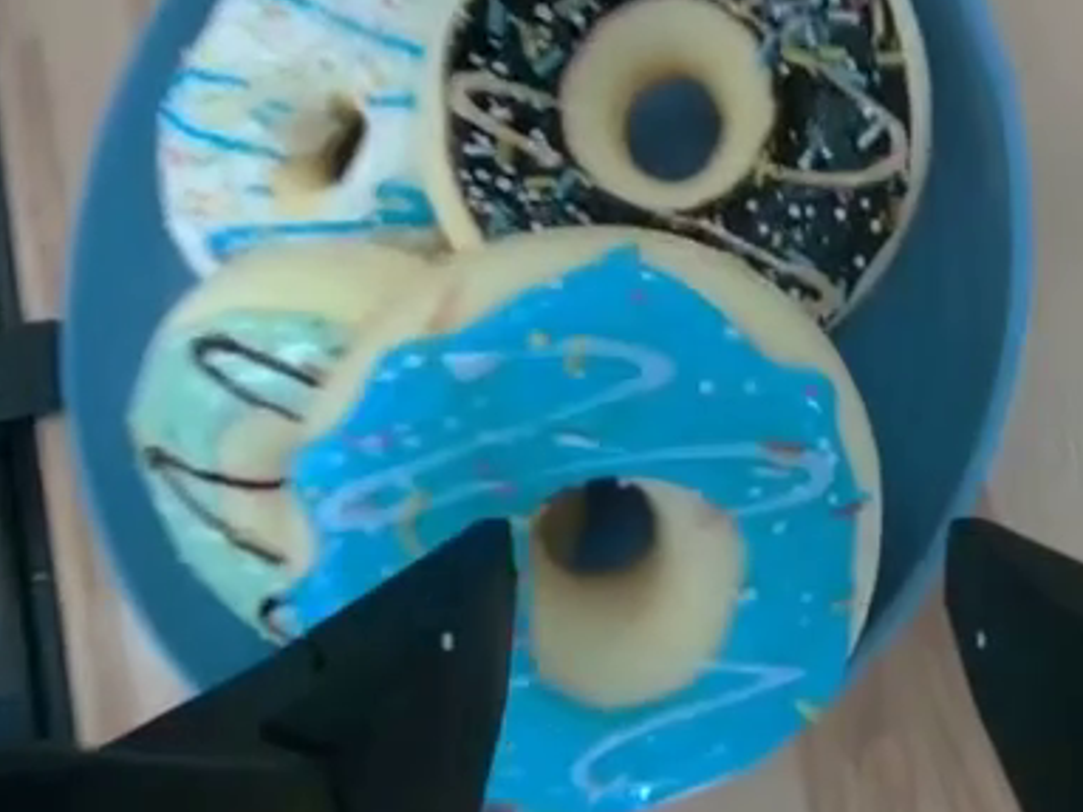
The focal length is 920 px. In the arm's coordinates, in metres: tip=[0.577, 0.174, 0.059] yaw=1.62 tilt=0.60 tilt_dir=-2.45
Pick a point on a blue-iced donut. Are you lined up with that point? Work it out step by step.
Blue-iced donut: pixel (583, 519)
Going straight down, the gripper lands at: (742, 551)
Error right in the picture ≈ -0.022 m
Error up in the picture ≈ 0.003 m
Picture right, in the arm's axes = (cos(yaw), sin(yaw)) = (cos(1.62), sin(1.62)) = (-0.049, 0.999)
Picture up, in the arm's axes = (-sin(yaw), cos(yaw)) = (-0.999, -0.049)
Move = error right · picture right + error up · picture up = -0.022 · (-0.049, 0.999) + 0.003 · (-0.999, -0.049) = (-0.002, -0.022) m
Target = tip + move = (0.577, 0.174) + (-0.002, -0.022) = (0.575, 0.152) m
Length of the move = √((-0.002)² + (-0.022)²) = 0.022 m
Lined up (within 0.02 m)? 0.022 ≥ 0.02, so no
